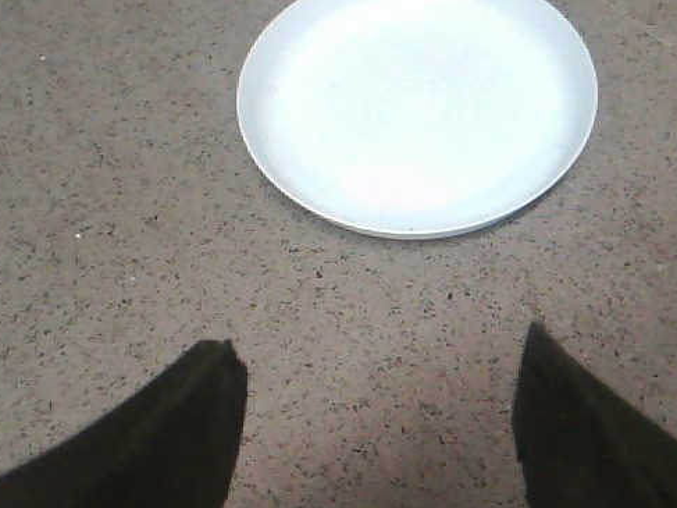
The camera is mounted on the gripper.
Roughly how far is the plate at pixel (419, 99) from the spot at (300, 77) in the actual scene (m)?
0.068 m

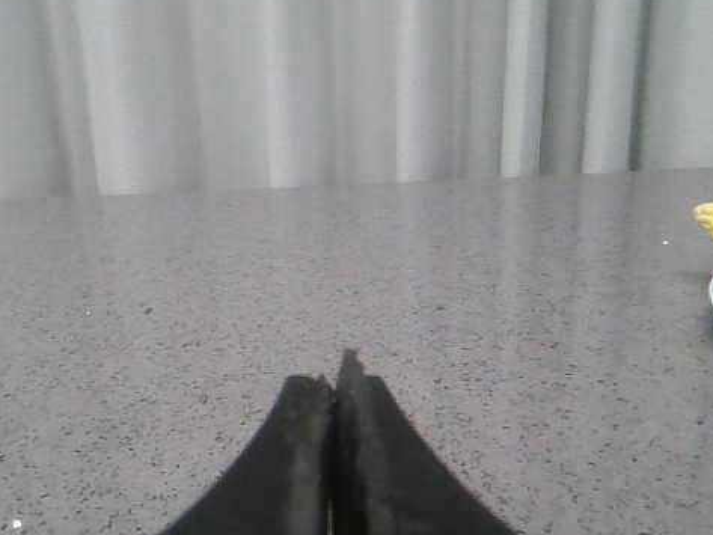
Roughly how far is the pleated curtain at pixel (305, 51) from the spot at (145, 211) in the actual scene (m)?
0.217 m

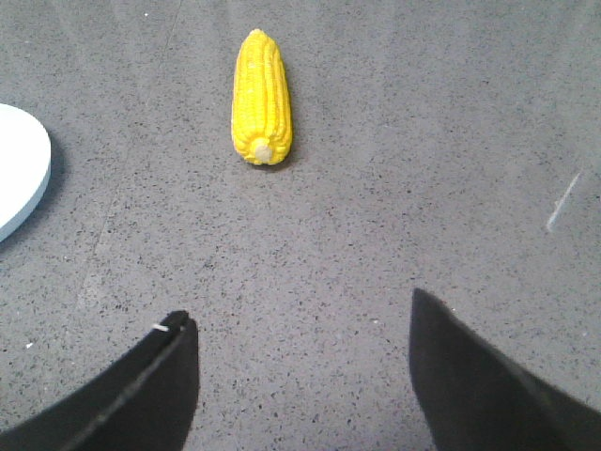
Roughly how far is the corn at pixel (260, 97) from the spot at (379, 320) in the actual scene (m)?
0.201 m

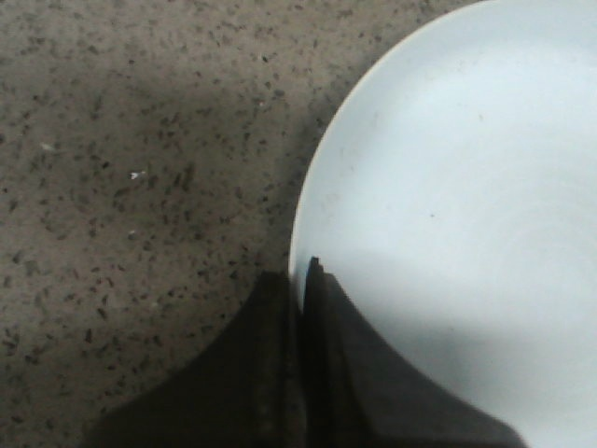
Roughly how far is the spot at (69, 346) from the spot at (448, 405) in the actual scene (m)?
0.099 m

